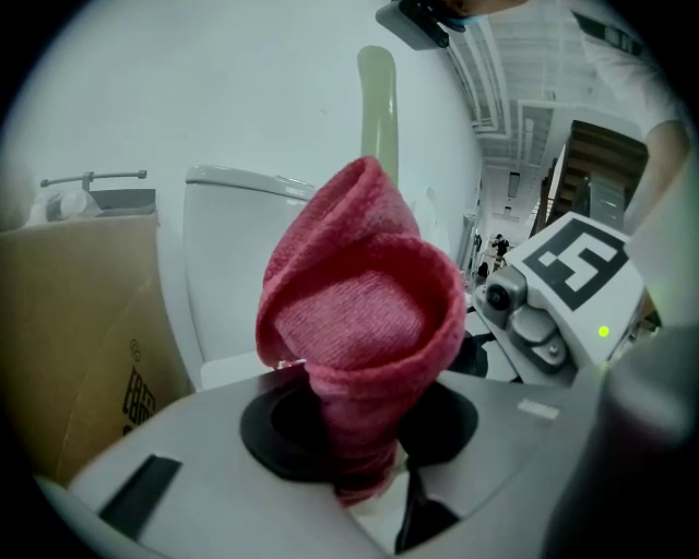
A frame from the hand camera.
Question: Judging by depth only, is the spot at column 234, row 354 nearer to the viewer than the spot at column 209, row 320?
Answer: no

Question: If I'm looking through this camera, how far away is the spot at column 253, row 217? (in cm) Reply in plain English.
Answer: 22.9 cm or so.

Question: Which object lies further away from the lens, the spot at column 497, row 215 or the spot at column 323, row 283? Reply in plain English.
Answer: That would be the spot at column 497, row 215.

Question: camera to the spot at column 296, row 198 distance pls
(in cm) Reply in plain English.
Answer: The camera is 26.6 cm from the spot at column 296, row 198.

